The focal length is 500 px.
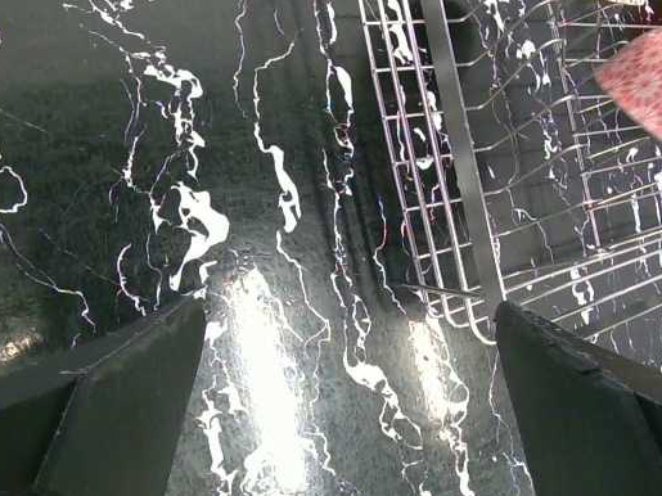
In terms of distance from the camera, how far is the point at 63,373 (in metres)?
0.090

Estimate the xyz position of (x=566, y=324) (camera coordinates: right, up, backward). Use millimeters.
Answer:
(195, -64, -405)

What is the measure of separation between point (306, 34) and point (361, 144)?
0.078 meters

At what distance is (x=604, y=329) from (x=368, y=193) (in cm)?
25.8

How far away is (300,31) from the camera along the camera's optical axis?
0.318 metres

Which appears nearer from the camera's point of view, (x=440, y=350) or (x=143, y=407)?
(x=143, y=407)

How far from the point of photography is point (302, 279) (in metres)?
0.307

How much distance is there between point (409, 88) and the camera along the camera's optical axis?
352mm

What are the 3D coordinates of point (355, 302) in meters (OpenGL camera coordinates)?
(0.016, -0.035, -0.322)

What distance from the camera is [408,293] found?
0.339 meters

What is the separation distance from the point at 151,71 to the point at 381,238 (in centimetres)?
16.9

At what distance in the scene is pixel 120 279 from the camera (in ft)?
0.866

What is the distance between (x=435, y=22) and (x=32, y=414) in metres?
0.223

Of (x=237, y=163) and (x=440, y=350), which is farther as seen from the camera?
(x=440, y=350)

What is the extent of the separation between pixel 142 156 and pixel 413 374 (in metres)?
0.216

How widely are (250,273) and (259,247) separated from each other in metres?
0.016

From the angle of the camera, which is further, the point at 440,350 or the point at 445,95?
the point at 440,350

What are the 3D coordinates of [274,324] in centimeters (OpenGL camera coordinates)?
(-3.3, -4.5, -29.8)

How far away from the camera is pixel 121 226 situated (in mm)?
266

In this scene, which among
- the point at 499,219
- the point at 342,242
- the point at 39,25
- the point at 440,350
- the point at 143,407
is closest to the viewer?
the point at 143,407

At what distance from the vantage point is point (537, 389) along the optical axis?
0.379 feet

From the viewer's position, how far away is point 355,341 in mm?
320

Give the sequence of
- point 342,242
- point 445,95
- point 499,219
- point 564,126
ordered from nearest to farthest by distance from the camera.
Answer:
point 445,95
point 342,242
point 499,219
point 564,126
